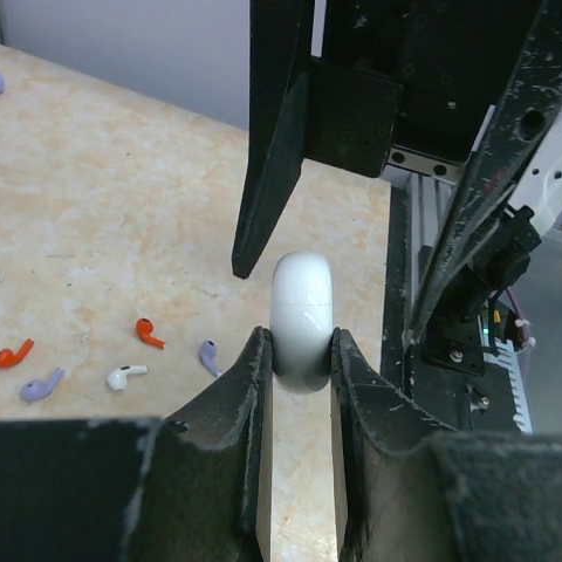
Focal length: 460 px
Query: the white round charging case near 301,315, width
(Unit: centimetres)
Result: Looks like 1.9 centimetres.
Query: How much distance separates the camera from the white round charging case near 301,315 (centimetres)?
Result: Close to 13.5 centimetres.
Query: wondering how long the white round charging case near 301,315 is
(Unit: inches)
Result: Approximately 1.7 inches.
